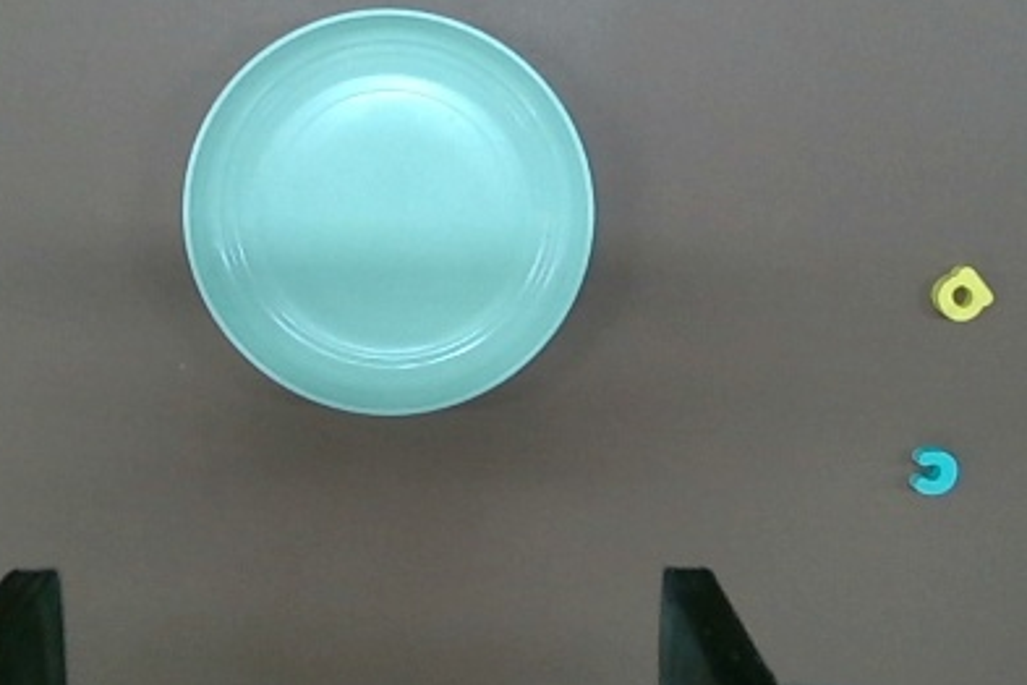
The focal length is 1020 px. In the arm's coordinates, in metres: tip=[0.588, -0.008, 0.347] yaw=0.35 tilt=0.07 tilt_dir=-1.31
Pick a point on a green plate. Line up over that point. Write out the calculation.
Green plate: at (388, 197)
Where the gripper would land: (412, 222)
Offset right in the picture: about -0.012 m
Offset up in the picture: about 0.014 m
Picture right, in the arm's axes = (cos(yaw), sin(yaw)) = (cos(0.35), sin(0.35)) = (0.939, 0.343)
Picture up, in the arm's axes = (-sin(yaw), cos(yaw)) = (-0.343, 0.939)
Move = offset right * picture right + offset up * picture up = -0.012 * (0.939, 0.343) + 0.014 * (-0.343, 0.939) = (-0.016, 0.009) m
Goal = tip + move = (0.588, -0.008) + (-0.016, 0.009) = (0.572, 0.001) m
Distance to move = sqrt((-0.016)^2 + 0.009^2) = 0.018 m
Lined up to begin with (within 0.02 m)? 0.018 < 0.02, so yes
